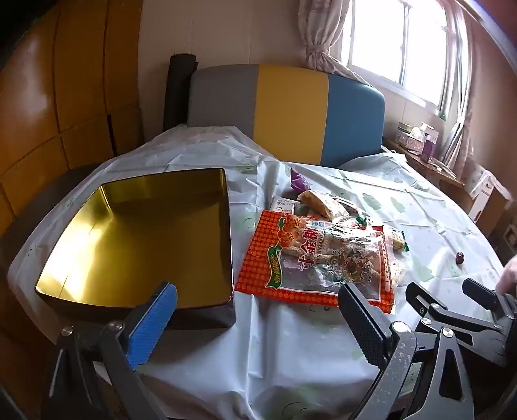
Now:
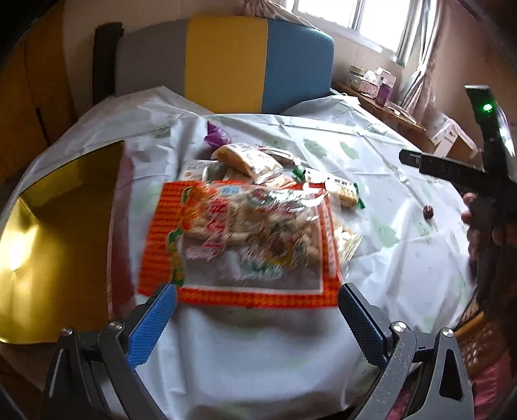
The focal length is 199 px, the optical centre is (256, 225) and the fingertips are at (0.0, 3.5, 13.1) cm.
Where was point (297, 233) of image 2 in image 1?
[364, 259]
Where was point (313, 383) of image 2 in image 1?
[368, 372]
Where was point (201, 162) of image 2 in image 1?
[288, 201]
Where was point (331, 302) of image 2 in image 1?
[385, 309]
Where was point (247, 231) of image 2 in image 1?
[330, 254]
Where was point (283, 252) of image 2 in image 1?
[355, 271]
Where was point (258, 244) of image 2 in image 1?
[337, 263]
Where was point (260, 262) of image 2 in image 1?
[339, 276]
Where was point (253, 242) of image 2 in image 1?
[335, 261]
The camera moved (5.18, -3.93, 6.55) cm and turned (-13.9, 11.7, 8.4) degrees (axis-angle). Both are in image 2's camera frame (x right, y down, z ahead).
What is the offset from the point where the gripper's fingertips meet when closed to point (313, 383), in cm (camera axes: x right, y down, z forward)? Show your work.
In image 1: (368, 372)
Lens distortion: significant, but it mostly cancels in the depth
Corrected for the turn = (368, 372) rotated by (13.9, -11.7, -8.4) degrees = (323, 288)
Parallax in y = 288 - 383 = -95 px
Pixels from centre = 288 - 225 = 63 px
Depth = (focal length · move down - pixels from centre · move ahead) / parallax = (199 · (-3.93) - 63 · 6.55) / (-95) = (-782.07 - 412.65) / (-95) = -1194.72 / (-95) = 12.6 cm
Right of the camera ≈ 4.9 cm
Down from the camera ≈ 13.7 cm
From the fingertips = (right, down, depth) - fingertips = (4.9, 13.7, 12.6) - (0.0, 3.5, 13.1) = (4.9, 10.2, -0.5) cm
Between the fingers? no
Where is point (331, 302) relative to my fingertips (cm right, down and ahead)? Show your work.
In image 1: (385, 309)
Lens distortion: too large to triangulate
Depth by eye ≈ 15.7 cm
Right of the camera ≈ 6.5 cm
Down from the camera ≈ 6.8 cm
From the fingertips = (right, down, depth) - fingertips = (6.5, 6.8, 15.7) - (0.0, 3.5, 13.1) = (6.5, 3.3, 2.6) cm
Between the fingers? no
